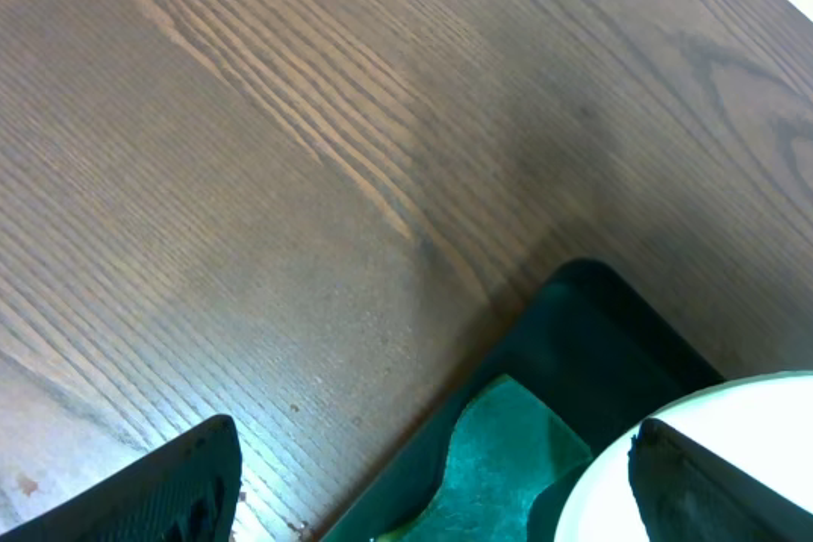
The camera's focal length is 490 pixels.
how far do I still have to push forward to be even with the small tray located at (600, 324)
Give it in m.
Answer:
0.192 m.
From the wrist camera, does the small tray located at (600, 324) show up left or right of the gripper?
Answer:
Right.
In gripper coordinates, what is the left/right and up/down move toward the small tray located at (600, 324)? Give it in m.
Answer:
0.103 m to the right / 0.095 m down.
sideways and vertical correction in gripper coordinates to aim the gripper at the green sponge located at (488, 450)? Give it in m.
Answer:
0.028 m to the right / 0.130 m down.
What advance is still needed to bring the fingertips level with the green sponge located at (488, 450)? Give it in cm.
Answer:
12.3 cm.
